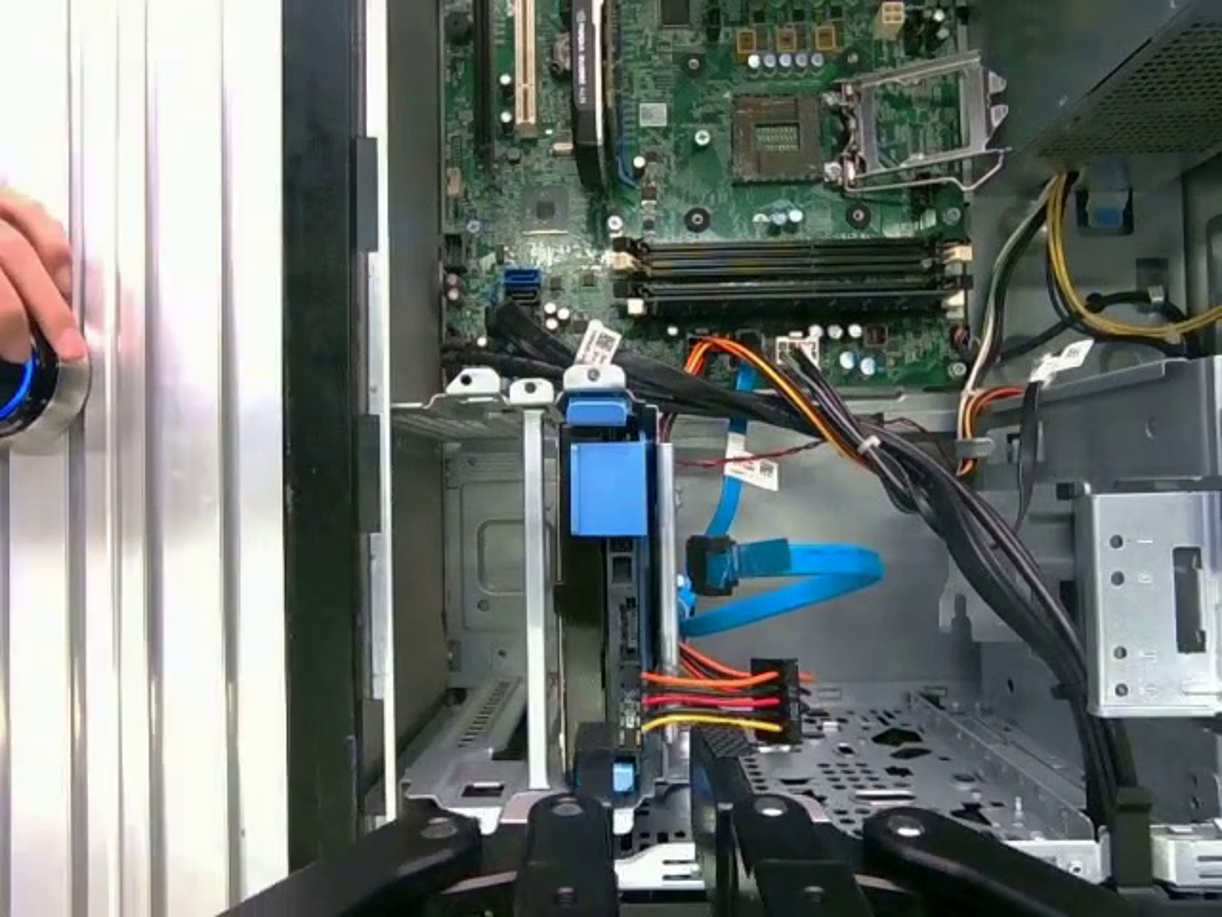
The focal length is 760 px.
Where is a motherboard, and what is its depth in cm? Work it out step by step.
Location: (673, 170)
Opposite edges: (443, 194), (963, 194)
Span in the image = 963 − 443 = 520 px
Real span ≈ 24.1 cm
Distance from the camera = focal length × real span / span in the image = 760 × 24.1 / 520 = 35.2 cm
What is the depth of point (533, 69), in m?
0.346
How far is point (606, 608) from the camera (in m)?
0.217
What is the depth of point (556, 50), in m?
0.354
